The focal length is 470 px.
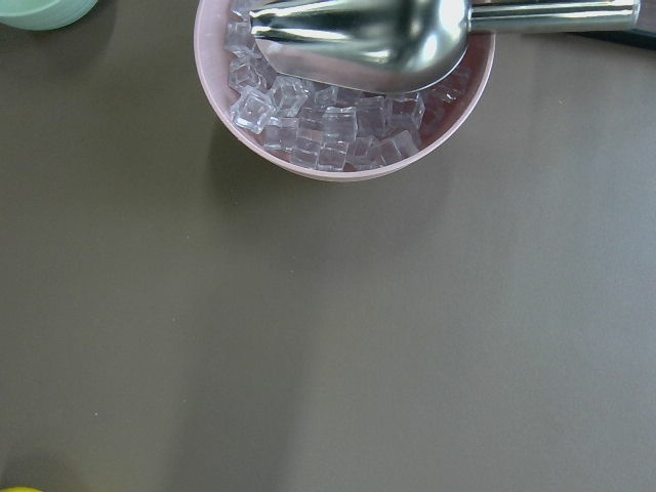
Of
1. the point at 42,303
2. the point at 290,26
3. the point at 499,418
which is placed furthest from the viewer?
the point at 42,303

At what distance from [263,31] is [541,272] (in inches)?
11.06

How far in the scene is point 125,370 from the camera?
381mm

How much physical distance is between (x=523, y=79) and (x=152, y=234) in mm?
341

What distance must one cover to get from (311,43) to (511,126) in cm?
18.6

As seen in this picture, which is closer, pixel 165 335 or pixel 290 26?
pixel 290 26

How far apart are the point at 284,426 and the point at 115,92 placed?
318 millimetres

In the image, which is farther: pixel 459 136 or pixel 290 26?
pixel 459 136

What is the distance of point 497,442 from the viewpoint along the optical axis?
364mm

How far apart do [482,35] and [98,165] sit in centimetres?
32.1

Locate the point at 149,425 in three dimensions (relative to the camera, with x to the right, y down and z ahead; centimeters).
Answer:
(-14.2, 14.4, 37.5)

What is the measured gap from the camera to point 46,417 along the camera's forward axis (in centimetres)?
37.8

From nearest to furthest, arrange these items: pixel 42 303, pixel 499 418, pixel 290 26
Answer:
pixel 290 26 < pixel 499 418 < pixel 42 303

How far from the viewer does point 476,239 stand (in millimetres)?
387

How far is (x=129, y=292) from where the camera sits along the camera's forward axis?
1.280 ft

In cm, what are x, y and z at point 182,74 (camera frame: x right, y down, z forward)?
(-12.8, -14.9, 41.6)

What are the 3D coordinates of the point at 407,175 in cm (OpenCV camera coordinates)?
(6.5, -5.8, 39.7)

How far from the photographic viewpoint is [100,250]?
0.396 m

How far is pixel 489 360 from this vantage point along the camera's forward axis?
1.222 ft

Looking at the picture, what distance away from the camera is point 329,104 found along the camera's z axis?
345 mm

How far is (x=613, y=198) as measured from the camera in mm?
387

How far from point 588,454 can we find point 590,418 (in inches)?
1.05
